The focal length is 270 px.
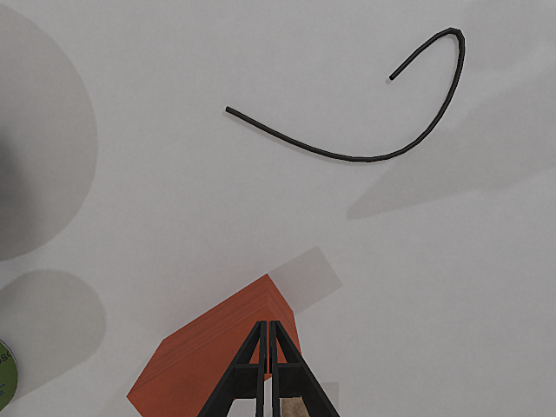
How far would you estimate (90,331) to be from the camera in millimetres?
202

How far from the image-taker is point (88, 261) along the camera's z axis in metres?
0.196

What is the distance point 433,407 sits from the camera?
0.728ft

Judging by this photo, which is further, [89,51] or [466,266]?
[466,266]

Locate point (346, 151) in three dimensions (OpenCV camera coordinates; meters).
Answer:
(0.050, -0.042, 0.196)

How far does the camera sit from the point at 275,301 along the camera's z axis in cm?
17.4

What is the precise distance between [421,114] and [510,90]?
0.224ft

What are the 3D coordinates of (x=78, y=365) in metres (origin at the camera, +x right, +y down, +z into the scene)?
(-0.153, 0.121, 0.204)

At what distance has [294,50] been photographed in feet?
0.612

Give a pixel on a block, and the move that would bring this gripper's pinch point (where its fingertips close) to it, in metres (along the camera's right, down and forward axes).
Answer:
(208, 352), offset (-0.035, 0.030, 0.037)

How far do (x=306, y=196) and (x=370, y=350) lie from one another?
13.5 cm

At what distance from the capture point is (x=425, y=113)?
7.68 inches

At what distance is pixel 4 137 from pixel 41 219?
0.198ft

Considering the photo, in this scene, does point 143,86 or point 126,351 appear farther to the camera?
point 126,351

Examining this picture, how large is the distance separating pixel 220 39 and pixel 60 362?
26.8 centimetres

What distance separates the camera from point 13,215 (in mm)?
190

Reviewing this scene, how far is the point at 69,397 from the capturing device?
0.678 ft
